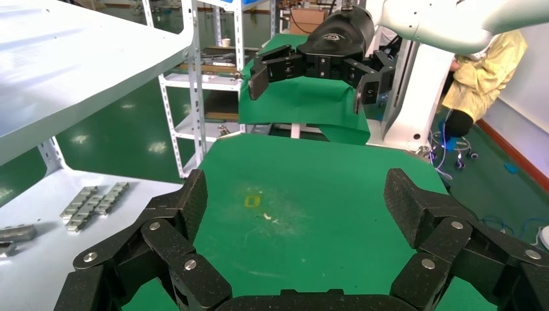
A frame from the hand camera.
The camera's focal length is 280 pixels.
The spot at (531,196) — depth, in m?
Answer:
1.956 m
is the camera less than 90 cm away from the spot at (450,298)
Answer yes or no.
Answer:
yes
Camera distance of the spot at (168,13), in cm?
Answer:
429.8 cm
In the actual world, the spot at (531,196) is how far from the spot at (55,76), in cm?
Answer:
265.0 cm
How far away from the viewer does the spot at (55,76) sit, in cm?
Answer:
37.9 cm
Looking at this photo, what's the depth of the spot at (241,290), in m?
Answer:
0.408 m
